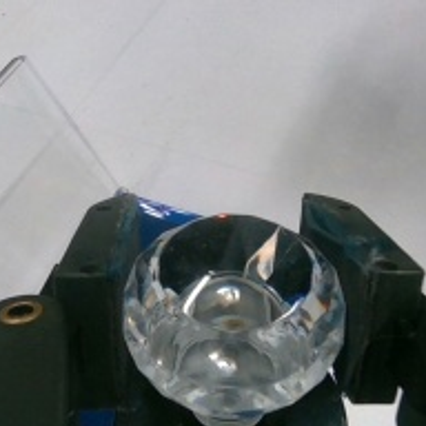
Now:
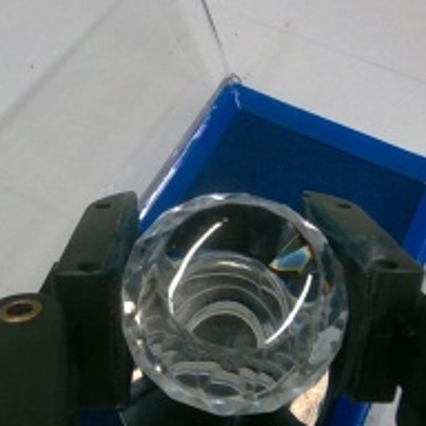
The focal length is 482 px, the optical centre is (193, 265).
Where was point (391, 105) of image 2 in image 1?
[235, 193]
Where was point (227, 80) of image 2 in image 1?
[119, 191]
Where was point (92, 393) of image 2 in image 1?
on the gripper
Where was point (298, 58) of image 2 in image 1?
[174, 167]
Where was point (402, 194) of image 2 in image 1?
hidden
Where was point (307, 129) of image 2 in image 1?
[171, 219]
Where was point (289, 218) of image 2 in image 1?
moved
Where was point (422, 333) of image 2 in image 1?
on the gripper
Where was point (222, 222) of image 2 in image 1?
moved
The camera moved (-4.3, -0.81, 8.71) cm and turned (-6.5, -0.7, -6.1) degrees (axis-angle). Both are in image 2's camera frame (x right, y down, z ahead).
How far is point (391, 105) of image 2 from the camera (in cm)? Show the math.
In image 1: (235, 193)
Lens distortion: small
Without the rotation = (235, 193) rotated by (6.5, 0.7, 6.1) degrees = (253, 141)
Disparity in x = 253 − 391 = -138 px
Pixels from centre = 253 − 193 = 60 px
Depth = (focal length × move right − pixels from centre × move ahead) / disparity = (482 × (-4.3) − 60 × 8.71) / (-138) = (-2072.6 − 522.6) / (-138) = -2595.2 / (-138) = 18.8 cm
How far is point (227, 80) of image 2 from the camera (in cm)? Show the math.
In image 1: (119, 191)
Lens distortion: small
Without the rotation = (119, 191) rotated by (6.5, 0.7, 6.1) degrees = (135, 127)
Disparity in x = 135 − 227 = -92 px
Pixels from centre = 135 − 193 = -58 px
Depth = (focal length × move right − pixels from centre × move ahead) / disparity = (482 × (-4.3) − (-58) × 8.71) / (-92) = (-2072.6 − (-505.18)) / (-92) = -1567.42 / (-92) = 17.0 cm
